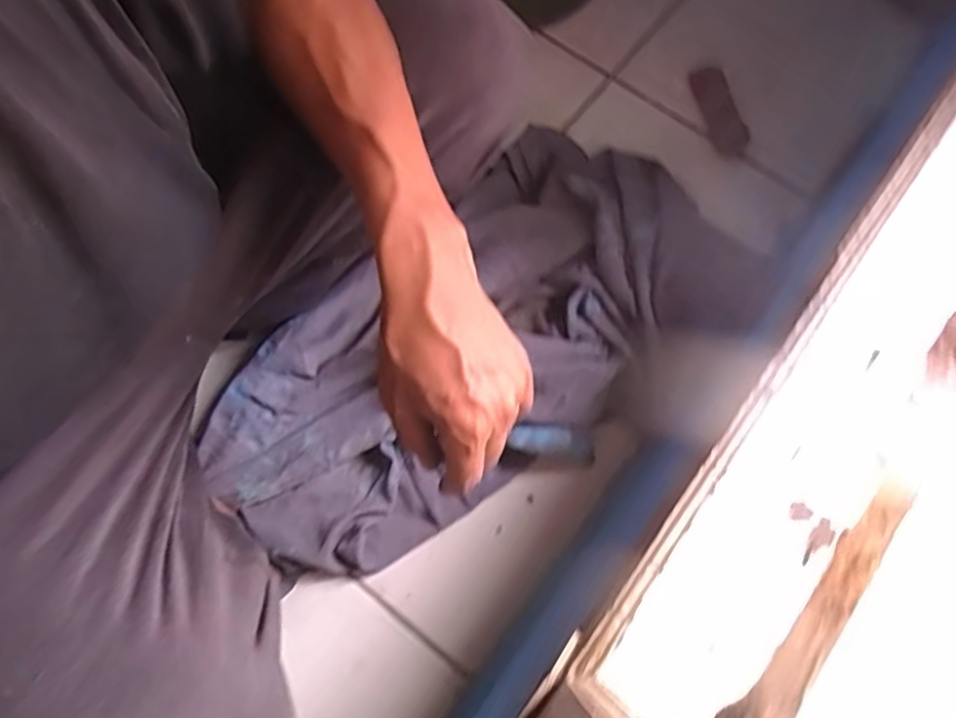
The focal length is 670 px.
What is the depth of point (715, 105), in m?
0.75
